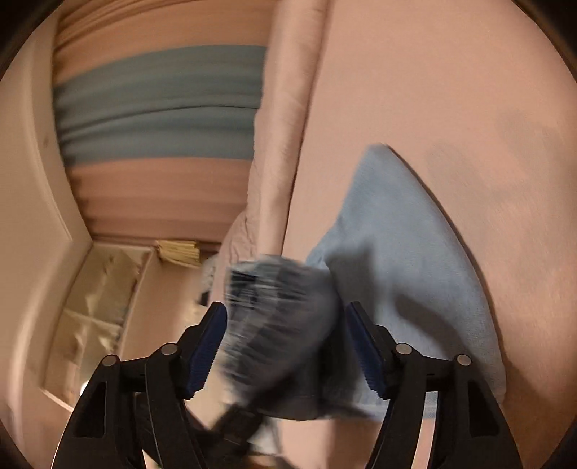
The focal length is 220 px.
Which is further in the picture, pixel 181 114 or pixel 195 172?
pixel 195 172

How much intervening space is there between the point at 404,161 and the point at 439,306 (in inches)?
3.37

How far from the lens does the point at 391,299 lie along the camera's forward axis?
0.128 metres

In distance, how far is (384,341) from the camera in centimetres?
7.7

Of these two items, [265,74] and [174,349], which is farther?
[265,74]

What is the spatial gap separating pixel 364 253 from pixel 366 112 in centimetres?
12.3

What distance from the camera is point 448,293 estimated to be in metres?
0.082

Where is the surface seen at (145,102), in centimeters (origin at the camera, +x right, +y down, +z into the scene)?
(-89.0, -89.3, 96.3)

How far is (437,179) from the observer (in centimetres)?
8.8

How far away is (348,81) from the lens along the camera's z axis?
0.197 meters

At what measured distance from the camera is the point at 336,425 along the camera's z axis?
16.3 centimetres

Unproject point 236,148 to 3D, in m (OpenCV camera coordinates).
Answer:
(-0.325, -0.617, 1.298)

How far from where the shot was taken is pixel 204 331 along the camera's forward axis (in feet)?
0.278

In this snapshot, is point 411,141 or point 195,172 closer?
point 411,141

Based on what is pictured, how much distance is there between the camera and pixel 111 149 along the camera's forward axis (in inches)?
44.61

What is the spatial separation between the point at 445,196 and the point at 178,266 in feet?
7.092

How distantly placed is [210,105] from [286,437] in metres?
1.504
